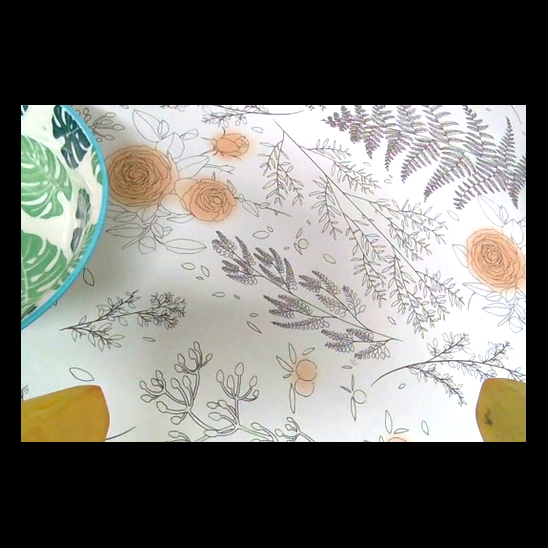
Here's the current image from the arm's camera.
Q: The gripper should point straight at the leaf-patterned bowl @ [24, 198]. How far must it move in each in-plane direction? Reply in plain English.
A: 126 mm left and 24 mm up to line up with the leaf-patterned bowl @ [24, 198].
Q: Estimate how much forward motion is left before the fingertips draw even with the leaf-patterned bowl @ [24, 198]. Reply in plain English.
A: 101 mm from the fingertips.
